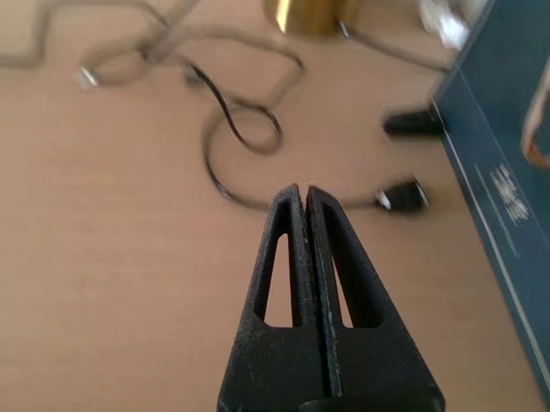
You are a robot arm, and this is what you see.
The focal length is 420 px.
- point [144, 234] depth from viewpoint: 31.9cm
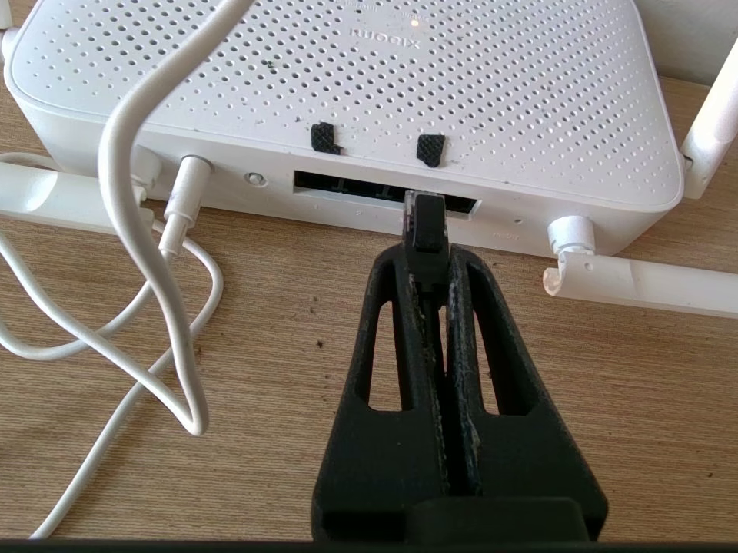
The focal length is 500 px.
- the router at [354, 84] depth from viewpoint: 14.8cm
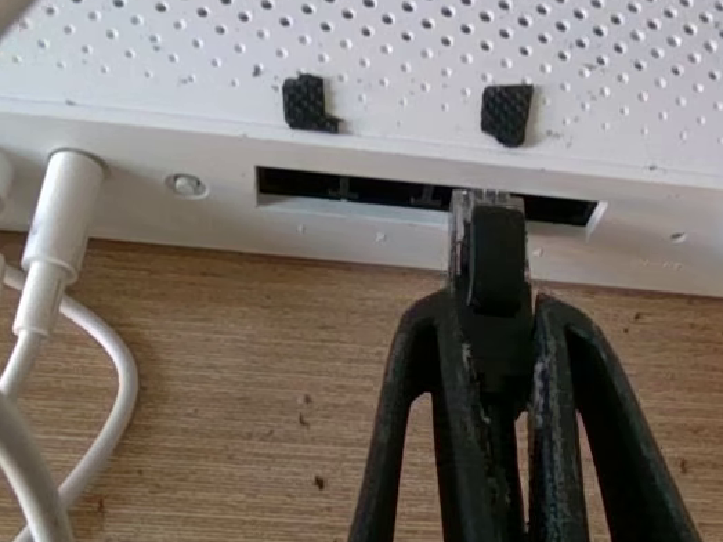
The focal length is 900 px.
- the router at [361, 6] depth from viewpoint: 14.7cm
